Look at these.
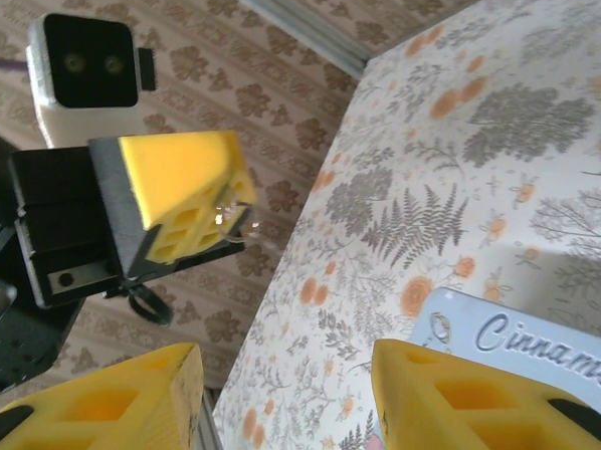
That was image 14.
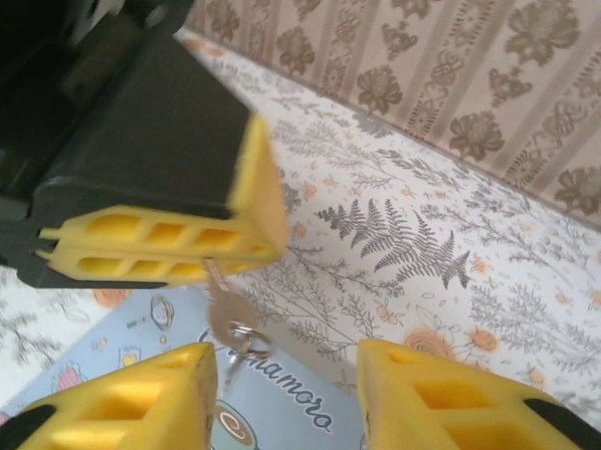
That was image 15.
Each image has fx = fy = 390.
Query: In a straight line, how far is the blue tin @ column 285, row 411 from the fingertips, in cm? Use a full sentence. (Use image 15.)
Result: Measured from the fingertips, the blue tin @ column 285, row 411 is 12.1 centimetres away.
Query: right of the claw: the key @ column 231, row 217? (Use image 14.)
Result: No.
